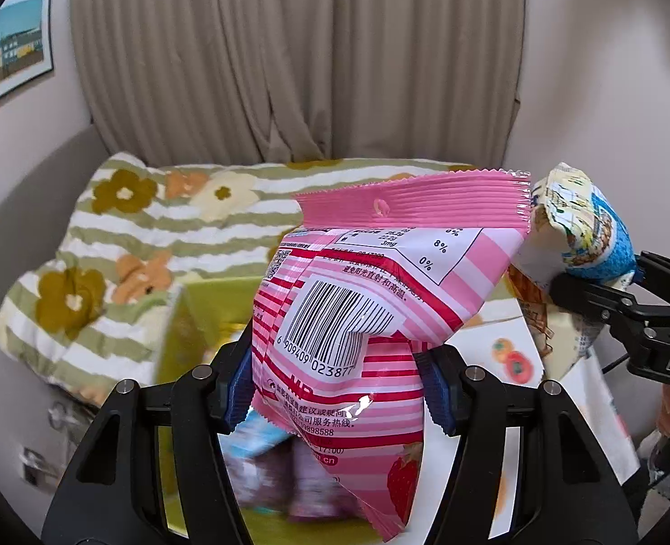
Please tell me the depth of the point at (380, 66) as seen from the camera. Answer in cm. ~92 centimetres
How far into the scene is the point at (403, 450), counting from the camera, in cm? ~7 centimetres
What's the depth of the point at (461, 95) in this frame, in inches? ~40 inches
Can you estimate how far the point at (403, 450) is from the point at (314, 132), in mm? ~1272 millimetres
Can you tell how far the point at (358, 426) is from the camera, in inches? ~3 inches
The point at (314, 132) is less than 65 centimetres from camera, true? no
